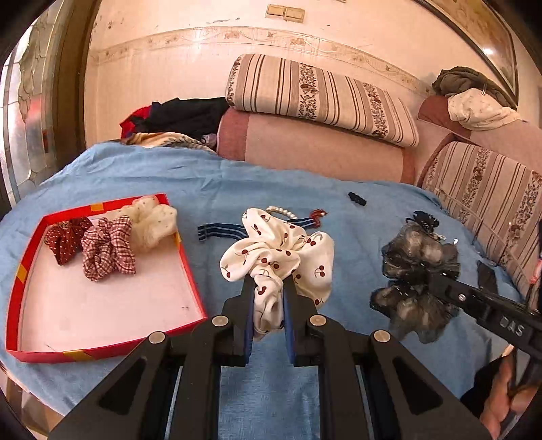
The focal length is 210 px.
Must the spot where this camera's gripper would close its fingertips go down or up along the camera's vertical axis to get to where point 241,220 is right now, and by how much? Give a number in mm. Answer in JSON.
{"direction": "up", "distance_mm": 46}

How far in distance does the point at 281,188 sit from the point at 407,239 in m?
0.370

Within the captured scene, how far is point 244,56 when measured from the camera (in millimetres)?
585

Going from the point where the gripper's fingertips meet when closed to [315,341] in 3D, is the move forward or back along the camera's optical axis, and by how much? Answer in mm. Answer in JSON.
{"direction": "back", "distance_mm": 60}

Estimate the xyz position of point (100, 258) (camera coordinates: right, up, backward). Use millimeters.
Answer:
(-198, -37, -182)

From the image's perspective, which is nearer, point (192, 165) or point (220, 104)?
point (192, 165)

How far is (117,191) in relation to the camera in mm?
372

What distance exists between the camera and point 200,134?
68.4 cm

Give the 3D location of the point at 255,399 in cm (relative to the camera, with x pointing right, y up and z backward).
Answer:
(-1.2, -14.7, -13.1)

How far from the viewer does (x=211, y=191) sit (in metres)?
0.426

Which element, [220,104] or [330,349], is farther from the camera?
[220,104]

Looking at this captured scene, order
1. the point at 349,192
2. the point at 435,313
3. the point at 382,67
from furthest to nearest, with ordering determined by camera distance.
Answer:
the point at 382,67 > the point at 349,192 > the point at 435,313

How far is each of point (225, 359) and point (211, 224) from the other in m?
0.264

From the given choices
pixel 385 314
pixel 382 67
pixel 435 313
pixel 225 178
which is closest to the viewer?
pixel 435 313

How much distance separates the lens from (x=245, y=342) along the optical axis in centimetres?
7.0

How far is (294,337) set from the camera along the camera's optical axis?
0.072m

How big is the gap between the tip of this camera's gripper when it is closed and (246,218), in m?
0.043

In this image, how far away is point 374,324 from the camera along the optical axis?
0.213 m

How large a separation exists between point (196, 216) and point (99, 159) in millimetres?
494

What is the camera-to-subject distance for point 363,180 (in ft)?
2.352

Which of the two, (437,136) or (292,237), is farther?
(437,136)

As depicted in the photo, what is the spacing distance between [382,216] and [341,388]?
50.5cm

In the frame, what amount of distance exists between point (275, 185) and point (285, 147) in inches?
9.27

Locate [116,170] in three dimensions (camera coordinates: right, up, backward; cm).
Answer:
(-43.2, 15.7, -45.3)

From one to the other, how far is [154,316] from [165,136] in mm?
650

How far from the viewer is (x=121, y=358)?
127mm

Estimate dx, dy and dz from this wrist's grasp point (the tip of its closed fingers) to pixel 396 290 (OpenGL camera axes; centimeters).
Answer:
(10.8, -2.0, -1.7)
